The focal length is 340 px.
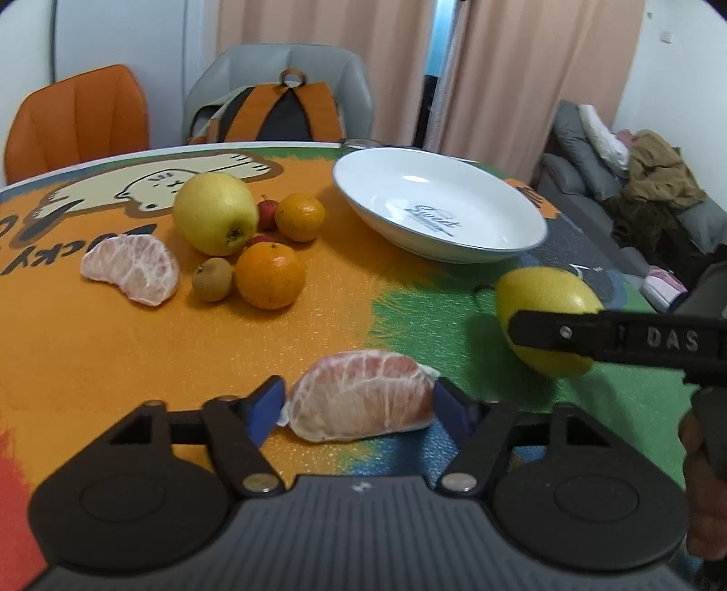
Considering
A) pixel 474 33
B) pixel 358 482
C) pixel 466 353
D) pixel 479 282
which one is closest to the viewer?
pixel 358 482

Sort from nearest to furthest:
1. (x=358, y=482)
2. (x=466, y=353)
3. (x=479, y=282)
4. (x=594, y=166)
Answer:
1. (x=358, y=482)
2. (x=466, y=353)
3. (x=479, y=282)
4. (x=594, y=166)

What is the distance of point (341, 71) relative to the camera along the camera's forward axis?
681 millimetres

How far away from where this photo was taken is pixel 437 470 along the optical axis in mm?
144

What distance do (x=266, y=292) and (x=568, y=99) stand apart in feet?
7.430

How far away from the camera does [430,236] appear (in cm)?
21.8

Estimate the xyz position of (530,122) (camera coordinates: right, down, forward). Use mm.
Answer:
(972, -1031, 1556)

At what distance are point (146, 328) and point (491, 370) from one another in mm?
213

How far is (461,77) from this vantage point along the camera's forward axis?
4.286 feet

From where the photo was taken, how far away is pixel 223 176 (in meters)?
0.210

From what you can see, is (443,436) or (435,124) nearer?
(443,436)

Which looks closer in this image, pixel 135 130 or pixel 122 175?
pixel 122 175

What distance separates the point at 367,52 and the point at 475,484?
5.272 feet

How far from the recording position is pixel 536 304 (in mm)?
163

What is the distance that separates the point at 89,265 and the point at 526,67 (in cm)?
196.6

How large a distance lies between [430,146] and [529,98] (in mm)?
672

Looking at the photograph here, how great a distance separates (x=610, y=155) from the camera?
1.415m

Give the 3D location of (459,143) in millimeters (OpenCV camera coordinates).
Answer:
(512, -829, 1563)

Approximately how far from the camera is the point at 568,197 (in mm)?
1576

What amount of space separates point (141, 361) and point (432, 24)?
1693 millimetres

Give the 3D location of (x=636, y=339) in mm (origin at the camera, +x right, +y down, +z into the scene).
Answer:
(99, 13, 90)

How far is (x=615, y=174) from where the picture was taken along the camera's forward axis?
147.5 cm

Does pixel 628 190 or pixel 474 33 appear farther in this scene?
pixel 628 190
